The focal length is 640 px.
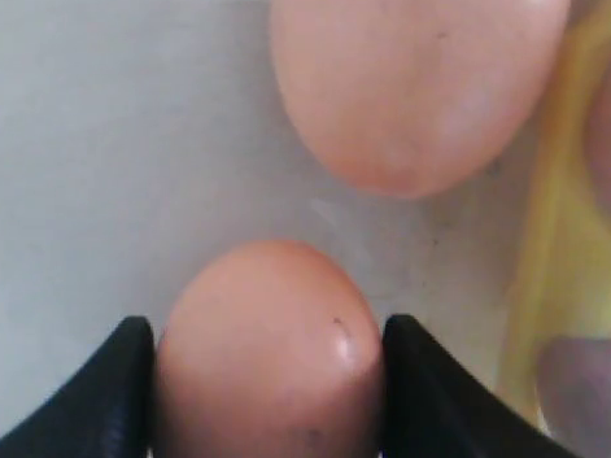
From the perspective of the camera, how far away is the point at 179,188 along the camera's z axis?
126 millimetres

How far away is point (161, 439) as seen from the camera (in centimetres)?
10.2

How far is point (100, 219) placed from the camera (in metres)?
0.125

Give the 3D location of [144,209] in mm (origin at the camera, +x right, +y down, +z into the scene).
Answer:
(-32, -4, 126)

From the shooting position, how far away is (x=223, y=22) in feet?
0.384

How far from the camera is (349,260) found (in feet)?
0.468

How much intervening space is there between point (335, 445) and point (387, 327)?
0.084ft

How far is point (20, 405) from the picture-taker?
134mm

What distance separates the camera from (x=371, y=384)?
102mm

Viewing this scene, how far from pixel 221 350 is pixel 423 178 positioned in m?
0.044

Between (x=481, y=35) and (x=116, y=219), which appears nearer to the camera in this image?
(x=481, y=35)

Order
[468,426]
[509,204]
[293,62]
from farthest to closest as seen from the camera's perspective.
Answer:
[509,204]
[293,62]
[468,426]

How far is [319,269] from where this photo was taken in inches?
4.20

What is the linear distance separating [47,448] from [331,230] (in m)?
0.077

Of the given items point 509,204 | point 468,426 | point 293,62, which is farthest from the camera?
point 509,204

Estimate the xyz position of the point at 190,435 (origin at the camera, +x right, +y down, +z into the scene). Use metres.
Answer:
(-0.017, 0.031, 0.097)

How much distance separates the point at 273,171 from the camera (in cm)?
13.0

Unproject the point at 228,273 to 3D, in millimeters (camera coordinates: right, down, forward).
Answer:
(-12, 7, 104)

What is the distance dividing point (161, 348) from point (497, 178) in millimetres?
83

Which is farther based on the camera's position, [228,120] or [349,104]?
[228,120]

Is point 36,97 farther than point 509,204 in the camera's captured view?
No

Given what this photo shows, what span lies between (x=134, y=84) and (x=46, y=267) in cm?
4.0
